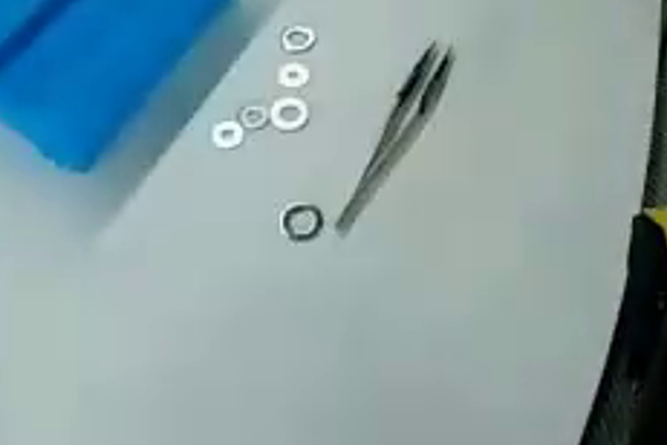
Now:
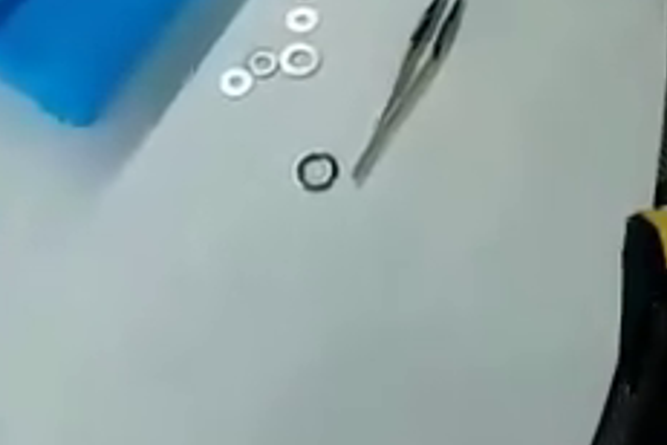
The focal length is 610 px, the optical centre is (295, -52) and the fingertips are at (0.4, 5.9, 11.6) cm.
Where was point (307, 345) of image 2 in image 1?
[288, 388]
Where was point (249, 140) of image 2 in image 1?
[239, 190]
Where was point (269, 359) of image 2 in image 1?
[251, 400]
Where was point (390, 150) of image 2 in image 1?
[373, 202]
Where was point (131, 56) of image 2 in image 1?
[127, 106]
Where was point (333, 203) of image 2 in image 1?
[318, 253]
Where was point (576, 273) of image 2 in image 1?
[552, 323]
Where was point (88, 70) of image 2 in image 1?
[85, 118]
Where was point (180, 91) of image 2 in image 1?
[173, 141]
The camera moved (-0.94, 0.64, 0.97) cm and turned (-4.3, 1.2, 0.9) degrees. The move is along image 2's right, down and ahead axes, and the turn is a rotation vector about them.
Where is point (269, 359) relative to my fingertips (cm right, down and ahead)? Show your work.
In image 1: (251, 400)
Lens distortion: too large to triangulate
Depth by eye ≈ 19.0 cm
Right of the camera ≈ -1.0 cm
Down from the camera ≈ 15.3 cm
From the fingertips = (right, down, depth) − fingertips = (-1.0, 15.3, 19.0) − (0.4, 5.9, 11.6) = (-1.4, 9.4, 7.4) cm
If I closed now, would that point be between the fingertips? no
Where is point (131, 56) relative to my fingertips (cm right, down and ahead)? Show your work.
In image 1: (127, 106)
Lens distortion: too large to triangulate
Depth by eye ≈ 29.0 cm
Right of the camera ≈ -8.1 cm
Down from the camera ≈ 5.3 cm
From the fingertips = (right, down, depth) − fingertips = (-8.1, 5.3, 29.0) − (0.4, 5.9, 11.6) = (-8.5, -0.6, 17.4) cm
If I closed now, would that point be between the fingertips? no
